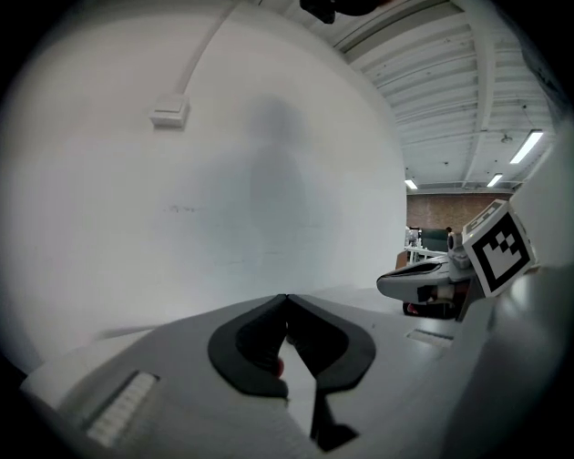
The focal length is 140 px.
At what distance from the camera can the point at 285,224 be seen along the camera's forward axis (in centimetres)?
45.2

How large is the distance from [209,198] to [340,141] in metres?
0.64

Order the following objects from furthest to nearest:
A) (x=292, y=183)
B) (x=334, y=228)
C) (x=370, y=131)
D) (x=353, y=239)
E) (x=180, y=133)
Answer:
(x=370, y=131)
(x=353, y=239)
(x=334, y=228)
(x=292, y=183)
(x=180, y=133)

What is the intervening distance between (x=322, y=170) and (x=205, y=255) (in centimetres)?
51.4

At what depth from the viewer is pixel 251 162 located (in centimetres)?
37.5

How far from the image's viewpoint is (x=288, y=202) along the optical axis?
45.2 centimetres

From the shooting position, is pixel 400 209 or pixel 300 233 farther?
pixel 400 209

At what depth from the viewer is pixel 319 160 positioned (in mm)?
516

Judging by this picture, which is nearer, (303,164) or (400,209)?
(303,164)

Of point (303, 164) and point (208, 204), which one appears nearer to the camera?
point (208, 204)

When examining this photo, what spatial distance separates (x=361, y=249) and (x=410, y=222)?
544.0 cm

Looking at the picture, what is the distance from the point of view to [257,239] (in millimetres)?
404

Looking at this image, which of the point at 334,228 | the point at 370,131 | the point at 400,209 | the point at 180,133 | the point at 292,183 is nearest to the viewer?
the point at 180,133

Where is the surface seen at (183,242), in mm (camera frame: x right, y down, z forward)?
(-261, 34, 297)

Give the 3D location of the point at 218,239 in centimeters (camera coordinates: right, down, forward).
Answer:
(-18.4, 2.6, 34.4)

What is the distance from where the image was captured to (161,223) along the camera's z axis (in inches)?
10.44

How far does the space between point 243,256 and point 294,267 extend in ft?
0.63

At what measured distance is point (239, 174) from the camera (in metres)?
0.36

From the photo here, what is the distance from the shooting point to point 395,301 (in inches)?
15.51

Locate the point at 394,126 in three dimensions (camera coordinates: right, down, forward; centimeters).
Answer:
(127.5, -122.8, 115.0)

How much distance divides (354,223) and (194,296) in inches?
28.98

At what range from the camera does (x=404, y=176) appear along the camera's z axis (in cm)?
126.7

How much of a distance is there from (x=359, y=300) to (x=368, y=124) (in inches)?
44.10
